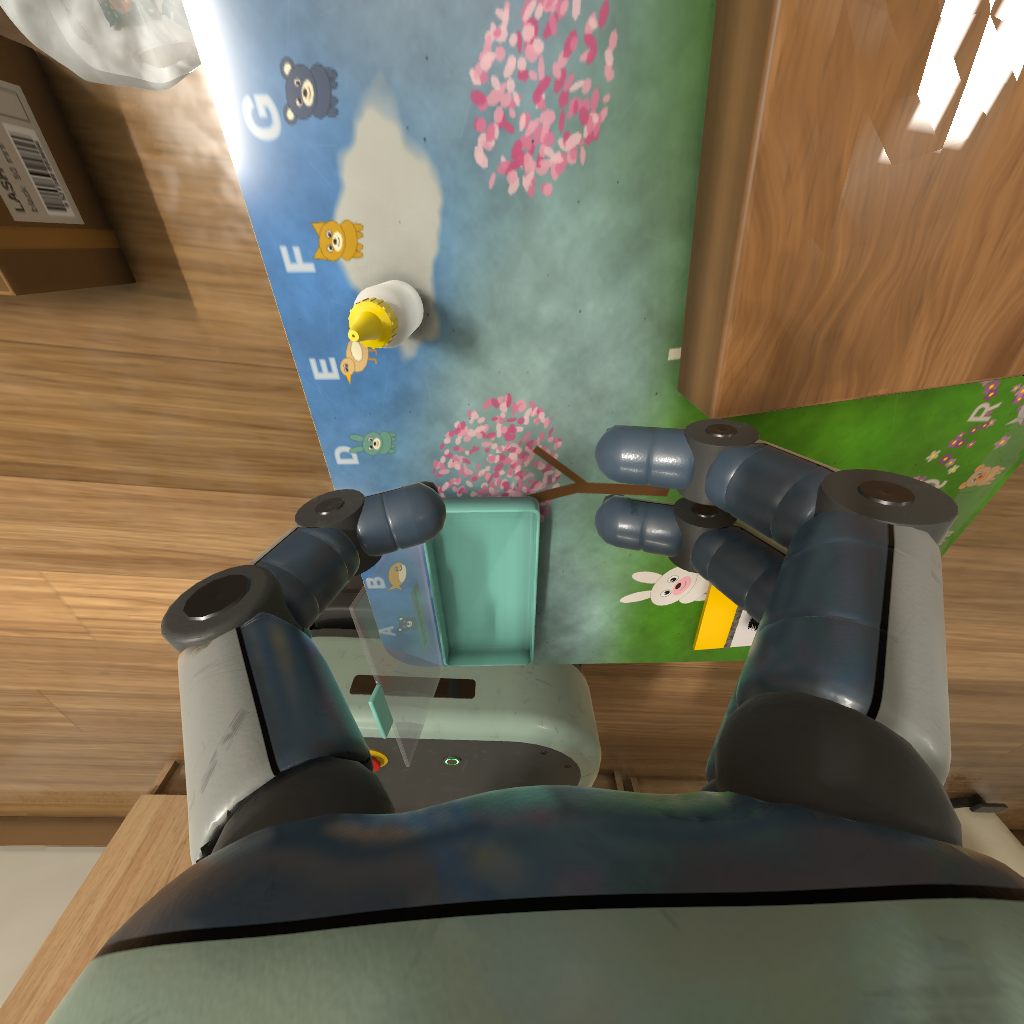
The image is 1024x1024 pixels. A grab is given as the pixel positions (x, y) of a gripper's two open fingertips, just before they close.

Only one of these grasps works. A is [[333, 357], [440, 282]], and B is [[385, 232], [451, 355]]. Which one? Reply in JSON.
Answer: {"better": "A", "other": "slips"}

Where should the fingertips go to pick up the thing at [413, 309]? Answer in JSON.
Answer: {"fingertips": [[344, 342], [421, 292]]}

